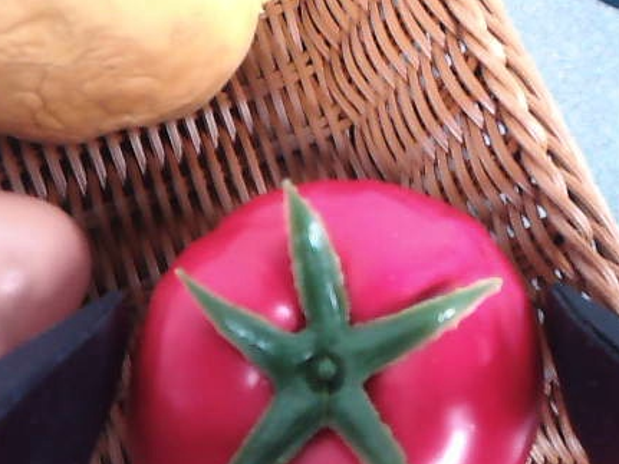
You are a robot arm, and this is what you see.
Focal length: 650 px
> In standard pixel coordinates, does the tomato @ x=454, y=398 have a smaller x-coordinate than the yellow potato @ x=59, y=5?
no
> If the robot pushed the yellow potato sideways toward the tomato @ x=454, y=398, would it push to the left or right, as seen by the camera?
right
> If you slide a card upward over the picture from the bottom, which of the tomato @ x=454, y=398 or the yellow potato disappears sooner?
the tomato
